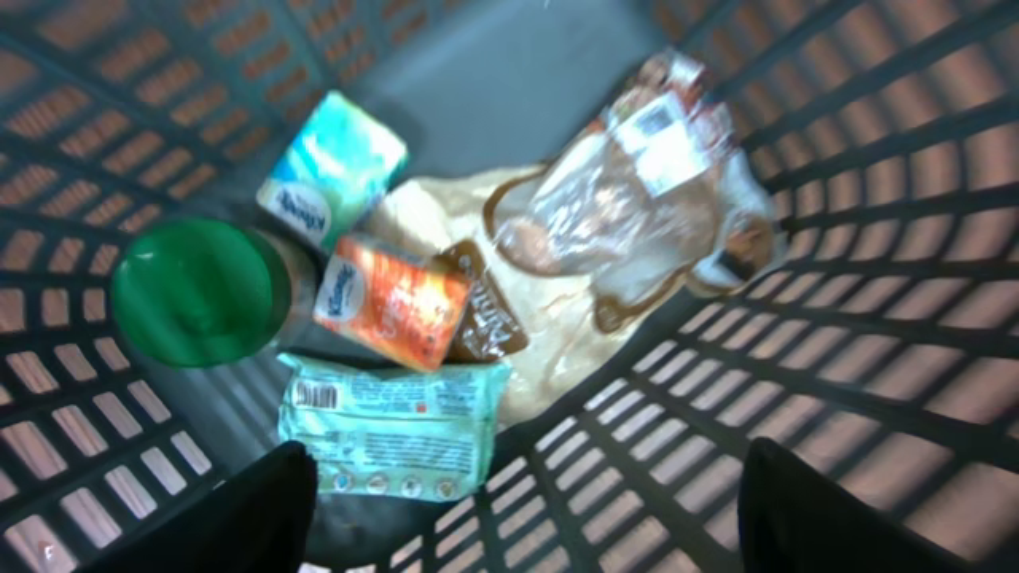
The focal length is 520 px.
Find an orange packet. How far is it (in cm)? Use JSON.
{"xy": [390, 300], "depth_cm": 27.4}
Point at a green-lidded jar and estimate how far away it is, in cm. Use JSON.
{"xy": [199, 290], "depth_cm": 21.9}
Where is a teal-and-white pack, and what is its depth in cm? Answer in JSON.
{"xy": [331, 166], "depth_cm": 27.9}
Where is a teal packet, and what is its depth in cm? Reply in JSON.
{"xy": [394, 420], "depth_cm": 28.5}
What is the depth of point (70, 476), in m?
0.209
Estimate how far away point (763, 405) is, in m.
0.202
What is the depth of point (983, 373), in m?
0.152
